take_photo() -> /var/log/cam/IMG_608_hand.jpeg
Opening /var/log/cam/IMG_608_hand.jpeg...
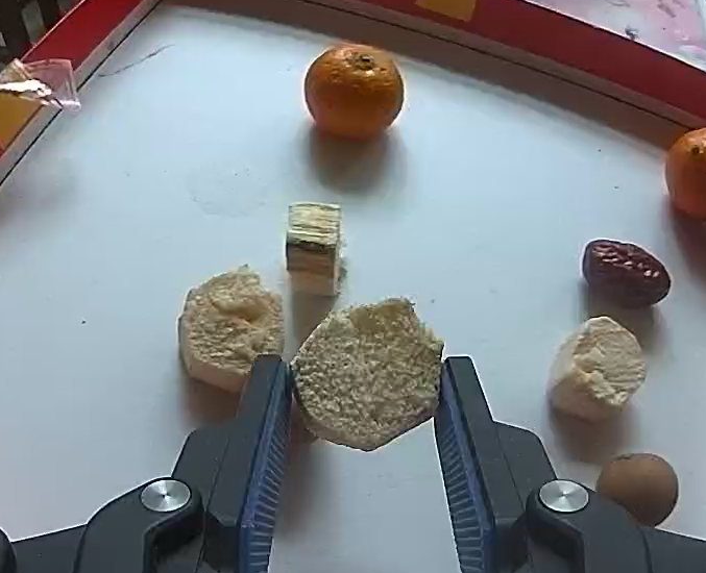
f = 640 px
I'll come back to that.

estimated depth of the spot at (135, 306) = 18 cm.
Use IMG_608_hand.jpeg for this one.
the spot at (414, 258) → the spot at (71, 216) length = 11 cm.
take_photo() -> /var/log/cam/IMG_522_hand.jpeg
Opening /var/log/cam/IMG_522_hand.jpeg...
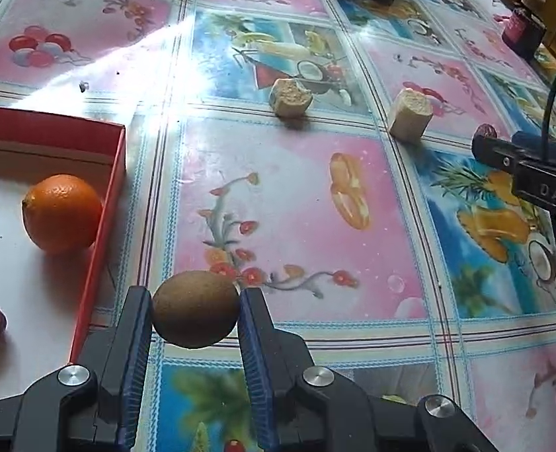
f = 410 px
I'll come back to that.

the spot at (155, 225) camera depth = 19 cm.
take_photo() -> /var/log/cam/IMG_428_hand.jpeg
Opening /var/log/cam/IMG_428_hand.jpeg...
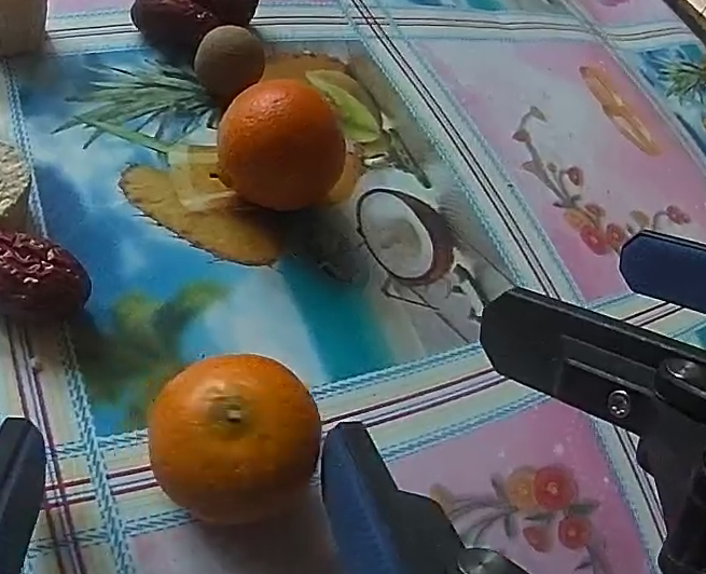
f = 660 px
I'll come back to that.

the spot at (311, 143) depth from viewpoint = 16 cm.
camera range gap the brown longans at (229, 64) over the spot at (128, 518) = 6 cm.
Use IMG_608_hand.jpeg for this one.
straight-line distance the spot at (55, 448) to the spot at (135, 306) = 5 cm.
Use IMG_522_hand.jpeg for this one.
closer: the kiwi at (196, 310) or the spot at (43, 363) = The kiwi at (196, 310).
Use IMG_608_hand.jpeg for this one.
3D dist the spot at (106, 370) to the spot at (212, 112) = 10 cm.
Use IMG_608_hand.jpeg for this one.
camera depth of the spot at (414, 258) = 20 cm.
